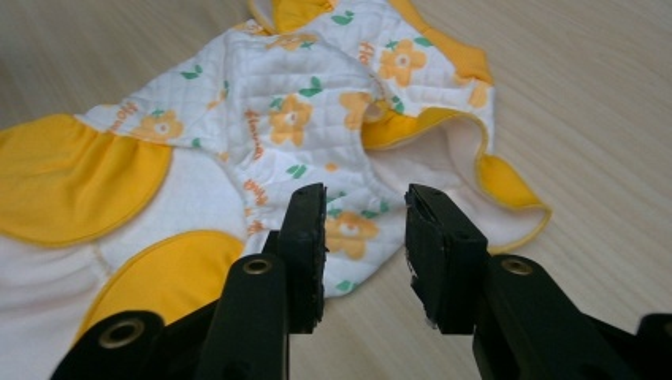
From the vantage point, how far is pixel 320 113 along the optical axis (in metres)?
0.18

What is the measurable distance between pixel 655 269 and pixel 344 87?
184 mm

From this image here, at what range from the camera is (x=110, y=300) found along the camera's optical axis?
0.573 ft

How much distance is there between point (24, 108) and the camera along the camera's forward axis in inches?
9.38

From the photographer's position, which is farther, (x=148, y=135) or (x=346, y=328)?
(x=148, y=135)

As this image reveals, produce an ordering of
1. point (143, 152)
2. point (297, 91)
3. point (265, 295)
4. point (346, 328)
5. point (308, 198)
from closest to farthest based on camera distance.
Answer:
point (265, 295), point (308, 198), point (346, 328), point (297, 91), point (143, 152)

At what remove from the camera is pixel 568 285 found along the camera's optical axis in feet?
0.57

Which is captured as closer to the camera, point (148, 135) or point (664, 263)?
point (664, 263)

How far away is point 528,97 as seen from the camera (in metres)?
0.22

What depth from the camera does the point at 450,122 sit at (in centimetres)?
18.3

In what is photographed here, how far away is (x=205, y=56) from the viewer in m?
0.24

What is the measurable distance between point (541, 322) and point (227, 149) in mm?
179

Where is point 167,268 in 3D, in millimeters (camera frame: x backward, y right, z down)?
(-181, -89, 42)

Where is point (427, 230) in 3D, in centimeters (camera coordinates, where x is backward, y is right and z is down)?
(-8.2, 2.2, 1.0)

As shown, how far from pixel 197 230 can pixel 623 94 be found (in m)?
0.28

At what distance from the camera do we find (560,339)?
0.05 m

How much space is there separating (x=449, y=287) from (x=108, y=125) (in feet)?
0.75

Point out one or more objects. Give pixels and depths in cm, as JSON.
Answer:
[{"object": "yellow-bound armhole", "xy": [476, 159], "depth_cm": 17.2}]
